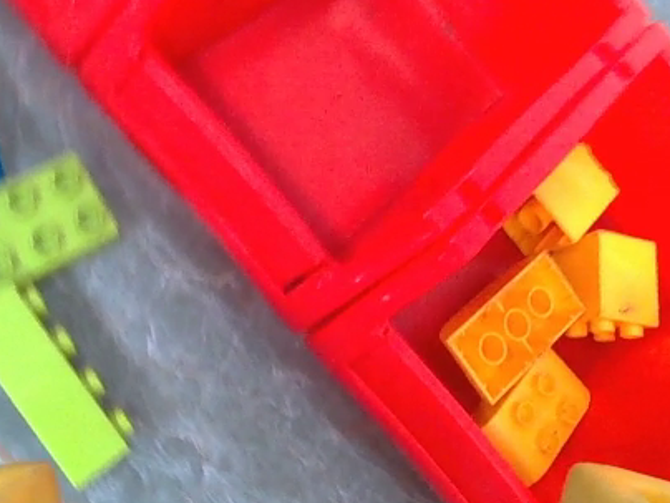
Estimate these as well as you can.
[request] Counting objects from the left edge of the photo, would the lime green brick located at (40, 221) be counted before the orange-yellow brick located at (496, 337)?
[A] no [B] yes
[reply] B
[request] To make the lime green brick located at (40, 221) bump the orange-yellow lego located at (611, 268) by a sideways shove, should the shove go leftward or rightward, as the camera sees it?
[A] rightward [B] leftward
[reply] A
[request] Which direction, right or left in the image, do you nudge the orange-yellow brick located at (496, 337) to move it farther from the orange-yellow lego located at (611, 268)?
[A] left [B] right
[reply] A
